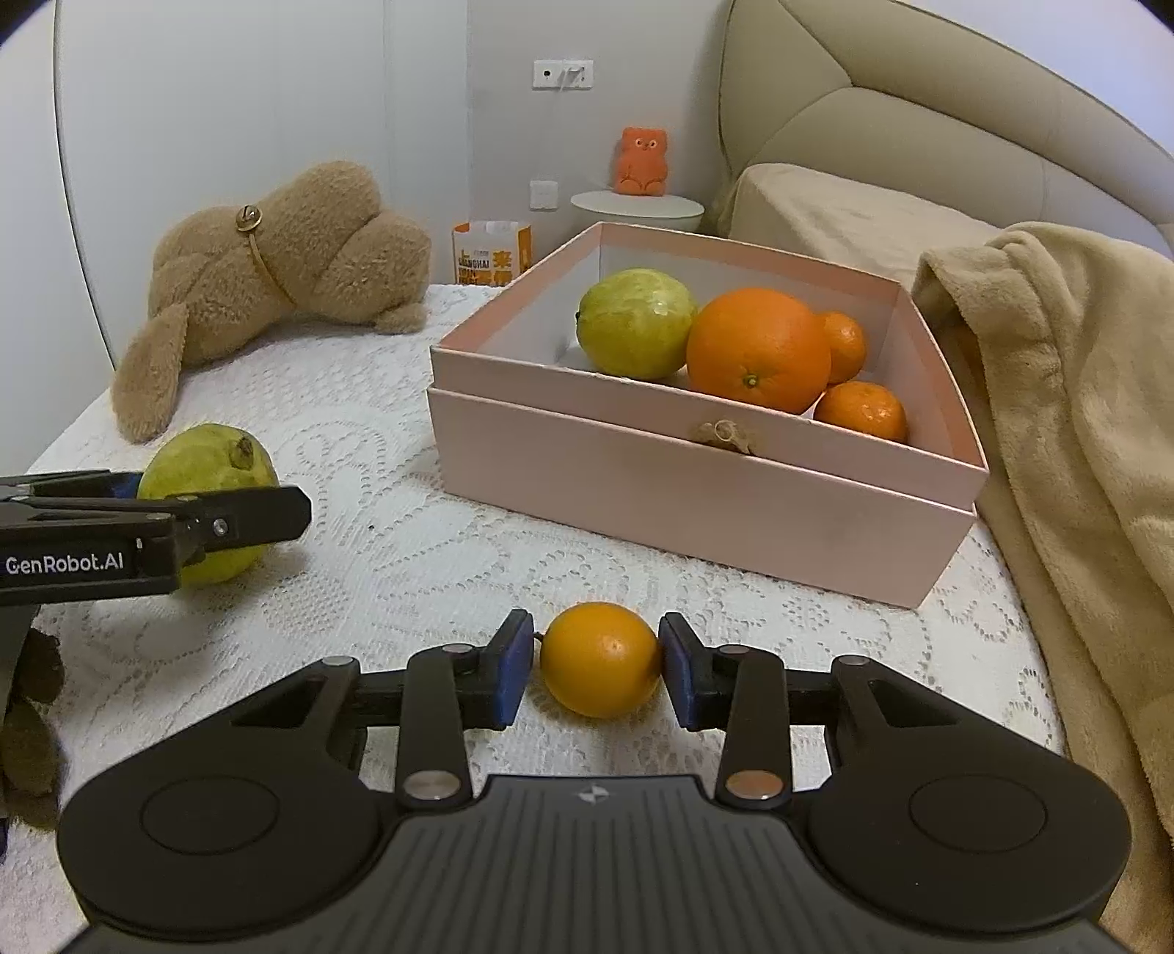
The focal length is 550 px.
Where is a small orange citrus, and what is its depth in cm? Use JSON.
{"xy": [602, 658], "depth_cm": 12.7}
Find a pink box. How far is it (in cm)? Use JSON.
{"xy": [704, 478], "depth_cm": 17.8}
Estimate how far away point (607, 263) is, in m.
0.332
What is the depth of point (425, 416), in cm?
26.9
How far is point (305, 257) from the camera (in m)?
0.287
